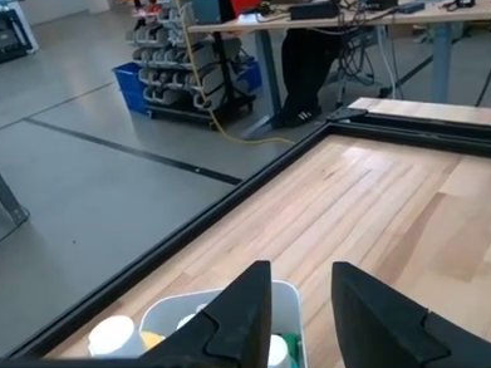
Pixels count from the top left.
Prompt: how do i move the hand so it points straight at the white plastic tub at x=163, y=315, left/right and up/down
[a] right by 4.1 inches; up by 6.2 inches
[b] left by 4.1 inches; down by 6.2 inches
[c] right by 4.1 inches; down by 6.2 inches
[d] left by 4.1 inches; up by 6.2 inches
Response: b

